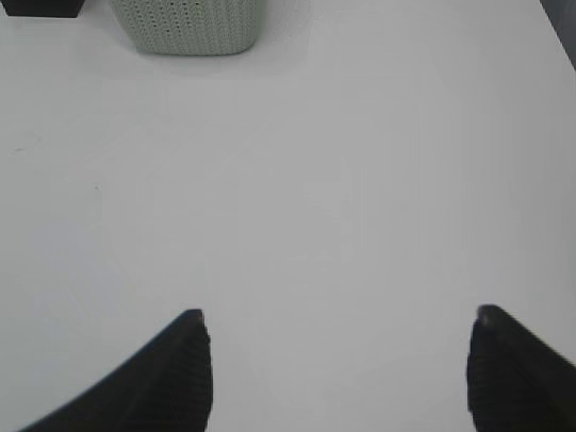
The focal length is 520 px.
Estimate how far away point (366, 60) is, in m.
0.532
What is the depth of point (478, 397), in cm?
11.3
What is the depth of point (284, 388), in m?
0.329
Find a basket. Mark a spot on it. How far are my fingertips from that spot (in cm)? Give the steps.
Where the fingertips would meet: at (337, 322), depth ≈ 12.1 cm
Basket: at (214, 19), depth ≈ 47.9 cm
Ahead = object depth − fingertip depth = 47.9 − 12.1 = 35.8 cm
Right of the fingertips ≈ -11.6 cm
Down from the fingertips ≈ -20.2 cm
Distance = √(ahead² + right² + down²) = √(35.8² + (-11.6)² + (-20.2)²) = 42.7 cm
